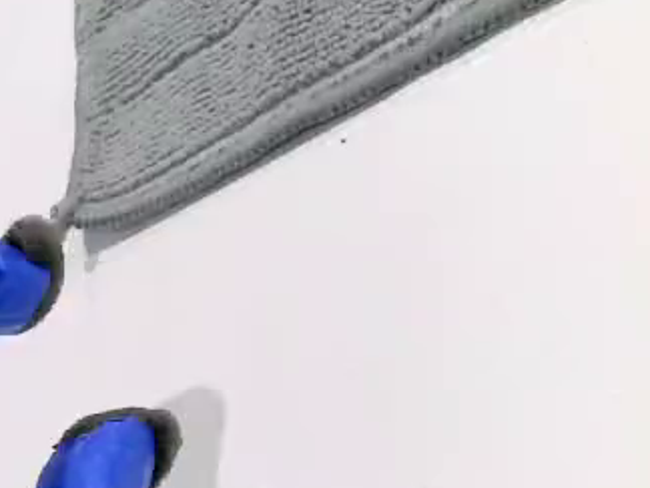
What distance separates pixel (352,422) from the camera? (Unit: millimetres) about 128 millimetres
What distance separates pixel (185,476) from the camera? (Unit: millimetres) about 142 millimetres
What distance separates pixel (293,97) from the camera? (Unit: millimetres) about 158 millimetres
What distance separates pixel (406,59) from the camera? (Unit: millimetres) about 146 millimetres
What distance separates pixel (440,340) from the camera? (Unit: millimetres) about 124 millimetres
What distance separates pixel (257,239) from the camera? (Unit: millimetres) about 151 millimetres
